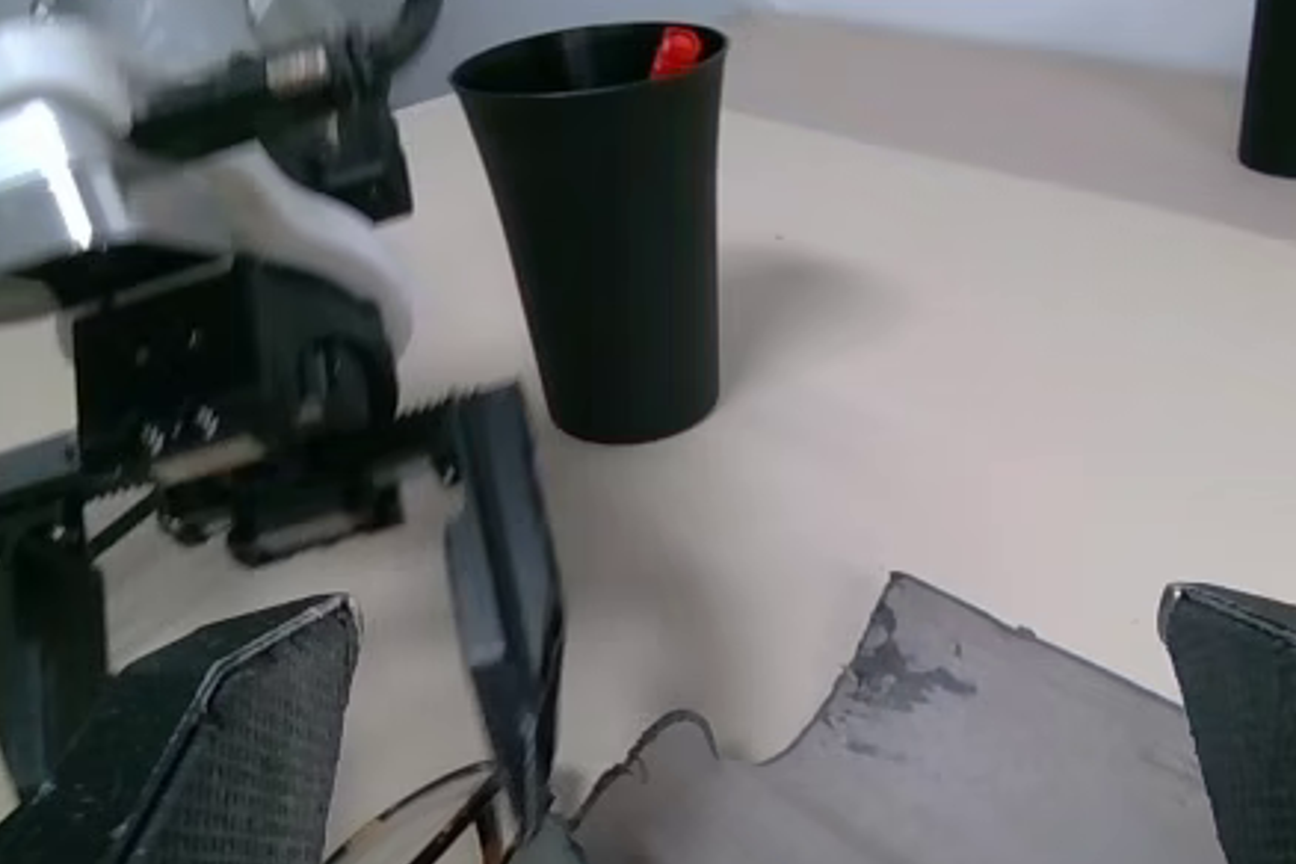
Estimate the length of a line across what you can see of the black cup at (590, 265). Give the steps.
Actual size ≈ 12.8 cm
Endpoints: (590, 28), (590, 439)
Apparent size = 439 - 28 = 411 px
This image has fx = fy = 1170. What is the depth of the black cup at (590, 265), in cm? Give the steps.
Depth = focal length * actual size / apparent size = 1170 * 12.8 / 411 = 36.4 cm
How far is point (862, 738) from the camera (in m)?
0.265
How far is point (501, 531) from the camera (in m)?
0.200
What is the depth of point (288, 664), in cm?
8.6
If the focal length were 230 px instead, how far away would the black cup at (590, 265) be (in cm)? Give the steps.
Depth = focal length * actual size / apparent size = 230 * 12.8 / 411 = 7.2 cm
